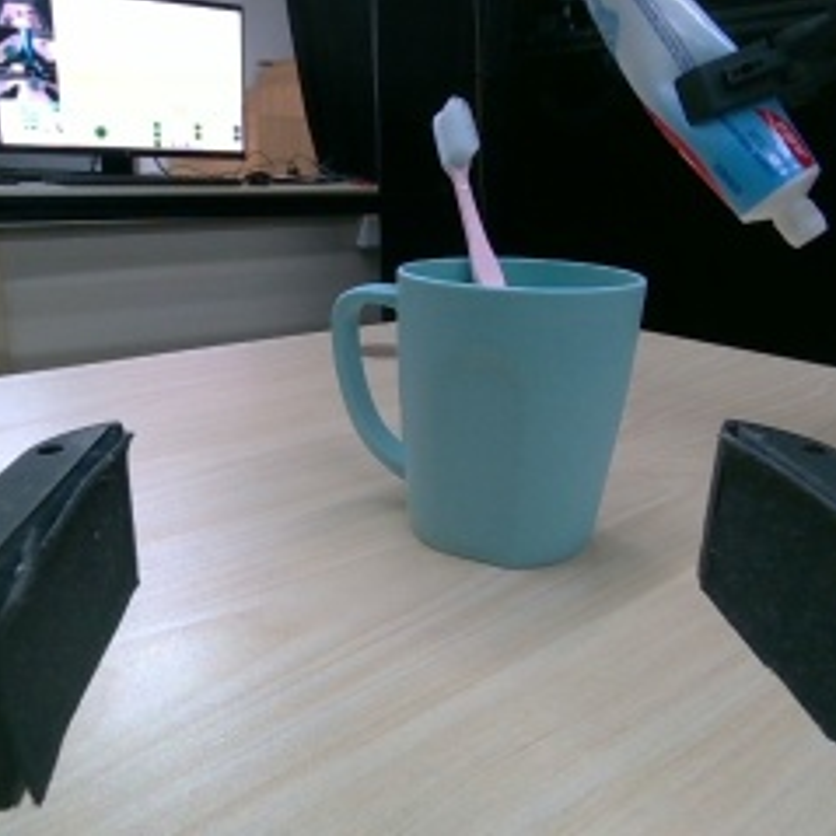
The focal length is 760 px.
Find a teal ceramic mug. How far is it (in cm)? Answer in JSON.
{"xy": [519, 351], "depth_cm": 24.0}
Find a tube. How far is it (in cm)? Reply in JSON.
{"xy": [746, 152], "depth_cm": 34.1}
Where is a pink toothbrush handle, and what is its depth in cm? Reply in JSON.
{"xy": [484, 260], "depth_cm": 30.0}
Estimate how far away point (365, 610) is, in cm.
24.5
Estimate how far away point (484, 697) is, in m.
0.20
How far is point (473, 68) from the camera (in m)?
1.42
